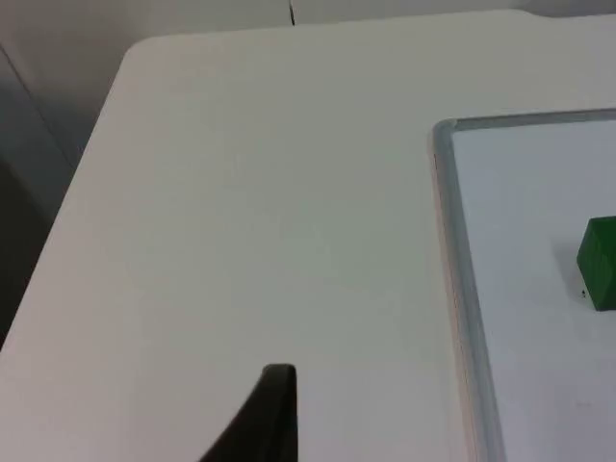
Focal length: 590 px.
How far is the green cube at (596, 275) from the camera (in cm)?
42.8
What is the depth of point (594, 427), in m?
0.376
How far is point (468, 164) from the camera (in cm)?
54.0
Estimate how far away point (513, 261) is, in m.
0.465
